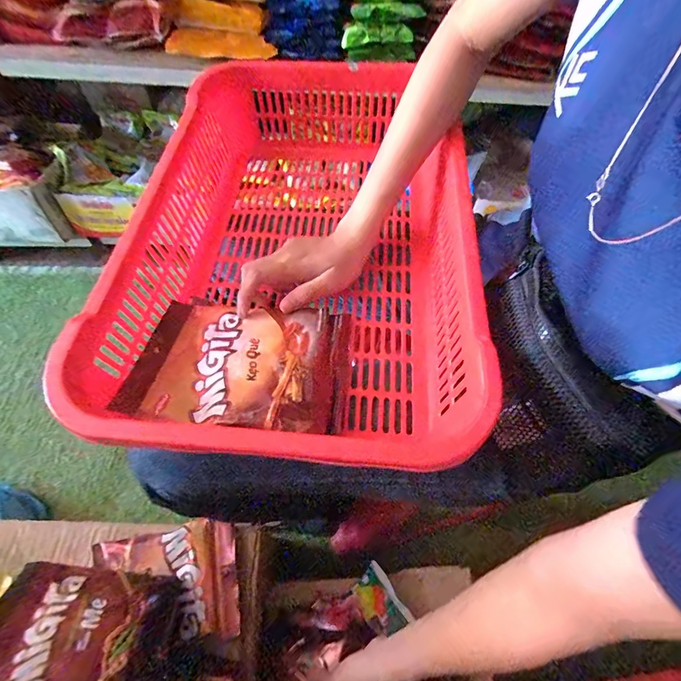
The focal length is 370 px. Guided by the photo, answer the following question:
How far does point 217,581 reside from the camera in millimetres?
445

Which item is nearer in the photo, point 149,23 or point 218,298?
point 218,298

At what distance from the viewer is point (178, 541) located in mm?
458

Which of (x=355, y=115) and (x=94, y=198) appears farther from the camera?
(x=94, y=198)

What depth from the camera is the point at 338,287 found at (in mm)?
372

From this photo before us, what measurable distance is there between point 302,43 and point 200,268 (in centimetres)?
53.4

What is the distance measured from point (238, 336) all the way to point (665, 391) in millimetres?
299

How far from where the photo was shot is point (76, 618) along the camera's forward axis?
362 millimetres

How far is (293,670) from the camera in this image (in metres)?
0.456

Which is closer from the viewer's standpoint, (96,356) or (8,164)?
(96,356)

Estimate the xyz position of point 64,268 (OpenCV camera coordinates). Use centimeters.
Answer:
(-78.4, -20.3, 105.0)

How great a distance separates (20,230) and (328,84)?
811 mm

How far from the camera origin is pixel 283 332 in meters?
0.334

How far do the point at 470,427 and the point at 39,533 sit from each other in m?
0.543

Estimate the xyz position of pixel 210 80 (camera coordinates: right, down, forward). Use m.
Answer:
(-0.149, -0.298, 0.426)

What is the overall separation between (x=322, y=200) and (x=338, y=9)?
0.452 metres

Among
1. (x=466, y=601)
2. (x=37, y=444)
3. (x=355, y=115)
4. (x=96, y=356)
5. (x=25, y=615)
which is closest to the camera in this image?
(x=96, y=356)

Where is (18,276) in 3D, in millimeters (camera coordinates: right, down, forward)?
(-877, -174, 1009)

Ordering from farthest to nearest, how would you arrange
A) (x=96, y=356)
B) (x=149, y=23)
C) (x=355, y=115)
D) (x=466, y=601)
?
(x=149, y=23) > (x=355, y=115) > (x=466, y=601) > (x=96, y=356)

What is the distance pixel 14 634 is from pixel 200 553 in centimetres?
17.4

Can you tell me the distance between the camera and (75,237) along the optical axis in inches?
37.37

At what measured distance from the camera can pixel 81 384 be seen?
0.856 ft

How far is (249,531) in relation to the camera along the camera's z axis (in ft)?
1.605
